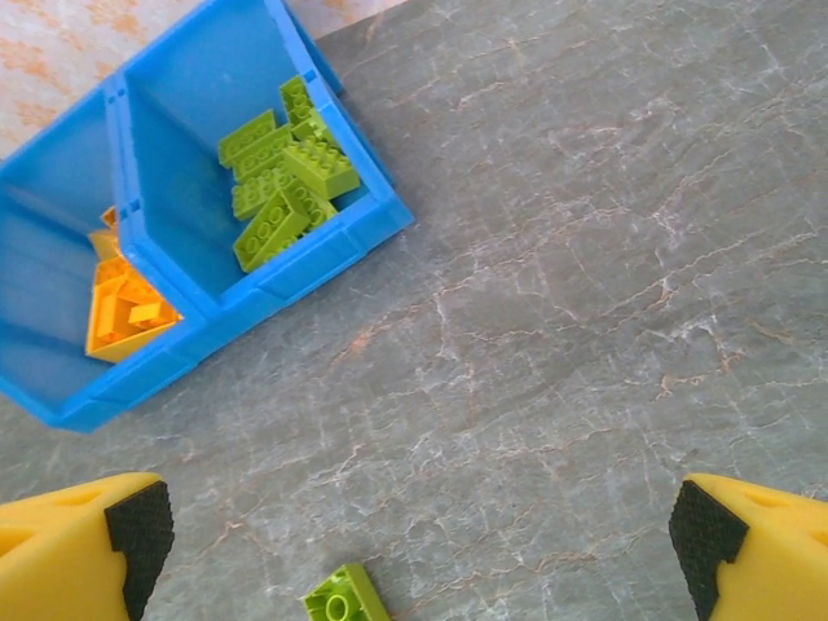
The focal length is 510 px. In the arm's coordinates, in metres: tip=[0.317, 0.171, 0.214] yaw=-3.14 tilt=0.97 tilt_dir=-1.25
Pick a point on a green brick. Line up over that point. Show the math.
Green brick: at (265, 155)
Going straight down, the gripper lands at: (583, 527)
Error right in the image ≈ -0.228 m
Error up in the image ≈ 0.304 m
Image right, in the arm's axes = (cos(yaw), sin(yaw)) = (cos(-3.14), sin(-3.14)) = (-1.000, -0.002)
Image up, in the arm's axes = (-sin(yaw), cos(yaw)) = (0.002, -1.000)
Move = error right × image right + error up × image up = -0.228 × (-1.000, -0.002) + 0.304 × (0.002, -1.000) = (0.229, -0.304) m
Goal = tip + move = (0.317, 0.171) + (0.229, -0.304) = (0.546, -0.133) m
Length of the move = √(0.229² + (-0.304)²) = 0.381 m
Lined up to begin with (within 0.02 m)? 0.381 ≥ 0.02, so no
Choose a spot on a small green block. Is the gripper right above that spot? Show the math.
Small green block: at (326, 171)
Going straight down, the gripper lands at: (583, 527)
Error right in the image ≈ -0.149 m
Error up in the image ≈ 0.247 m
Image right, in the arm's axes = (cos(yaw), sin(yaw)) = (cos(-3.14), sin(-3.14)) = (-1.000, -0.002)
Image up, in the arm's axes = (-sin(yaw), cos(yaw)) = (0.002, -1.000)
Move = error right × image right + error up × image up = -0.149 × (-1.000, -0.002) + 0.247 × (0.002, -1.000) = (0.149, -0.247) m
Goal = tip + move = (0.317, 0.171) + (0.149, -0.247) = (0.466, -0.076) m
Length of the move = √(0.149² + (-0.247)²) = 0.288 m
Lined up (within 0.02 m)? 0.288 ≥ 0.02, so no
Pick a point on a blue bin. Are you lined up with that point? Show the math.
Blue bin: at (133, 148)
Going straight down, the gripper lands at: (583, 527)
Error right in the image ≈ -0.260 m
Error up in the image ≈ 0.247 m
Image right, in the arm's axes = (cos(yaw), sin(yaw)) = (cos(-3.14), sin(-3.14)) = (-1.000, -0.002)
Image up, in the arm's axes = (-sin(yaw), cos(yaw)) = (0.002, -1.000)
Move = error right × image right + error up × image up = -0.260 × (-1.000, -0.002) + 0.247 × (0.002, -1.000) = (0.260, -0.246) m
Goal = tip + move = (0.317, 0.171) + (0.260, -0.246) = (0.577, -0.075) m
Length of the move = √(0.260² + (-0.246)²) = 0.358 m
Lined up (within 0.02 m)? 0.358 ≥ 0.02, so no
